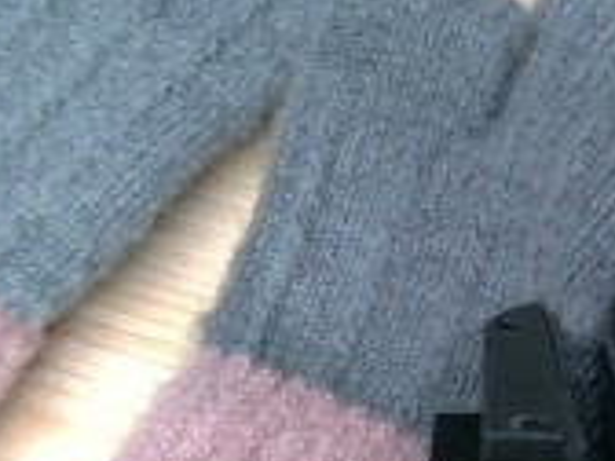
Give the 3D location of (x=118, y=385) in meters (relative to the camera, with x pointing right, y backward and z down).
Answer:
(-0.027, -0.126, 0.024)

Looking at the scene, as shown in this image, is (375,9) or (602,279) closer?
(602,279)

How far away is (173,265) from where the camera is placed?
5.08 inches

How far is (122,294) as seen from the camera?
5.11 inches

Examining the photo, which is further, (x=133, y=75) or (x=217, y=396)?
(x=133, y=75)

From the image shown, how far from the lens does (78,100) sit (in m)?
0.126

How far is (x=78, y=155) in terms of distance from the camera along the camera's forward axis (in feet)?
0.404

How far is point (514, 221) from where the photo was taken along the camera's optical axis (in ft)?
0.309

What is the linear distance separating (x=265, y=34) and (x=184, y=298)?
0.041 meters

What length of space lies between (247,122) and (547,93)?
45 millimetres

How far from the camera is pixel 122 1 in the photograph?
5.12 inches

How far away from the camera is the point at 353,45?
10.4cm

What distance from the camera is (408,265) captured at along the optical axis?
96mm

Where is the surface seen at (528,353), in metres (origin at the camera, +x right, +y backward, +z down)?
(0.023, -0.081, 0.013)

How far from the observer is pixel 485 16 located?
9.9 centimetres

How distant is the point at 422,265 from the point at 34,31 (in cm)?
7.1

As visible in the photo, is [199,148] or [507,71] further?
[199,148]

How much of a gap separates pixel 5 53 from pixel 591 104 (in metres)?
0.085

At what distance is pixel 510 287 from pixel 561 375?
1.8 cm

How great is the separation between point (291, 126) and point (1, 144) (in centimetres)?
4.7

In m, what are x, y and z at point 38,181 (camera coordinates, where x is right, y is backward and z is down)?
(-0.036, -0.123, -0.006)
